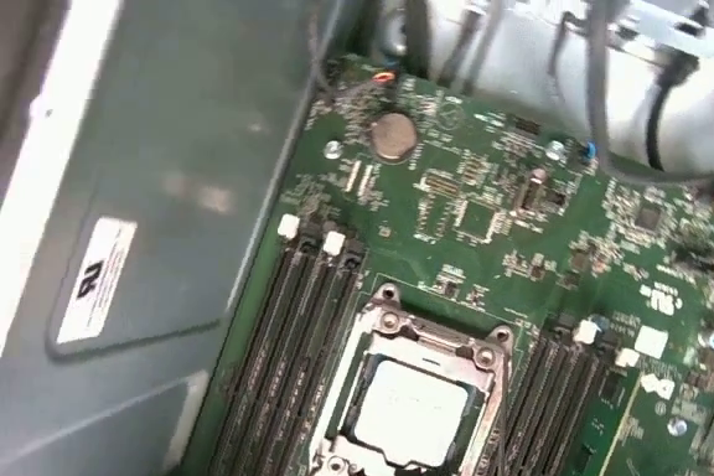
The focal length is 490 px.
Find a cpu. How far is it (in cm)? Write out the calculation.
Pixel: (409, 410)
Edge pixels: (362, 400), (455, 435)
Apparent span = sqrt((455 - 362)^2 + (435 - 400)^2) = 99 px
True span: about 4.5 cm
Distance from the camera = focal length * true span / apparent span = 490 * 4.5 / 99 = 22.3 cm
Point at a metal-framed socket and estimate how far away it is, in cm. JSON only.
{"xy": [387, 325], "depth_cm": 22.2}
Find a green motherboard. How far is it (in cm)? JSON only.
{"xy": [496, 211], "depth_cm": 22.6}
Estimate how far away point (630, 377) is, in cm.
20.1
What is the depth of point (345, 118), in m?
0.224
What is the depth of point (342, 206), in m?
0.226
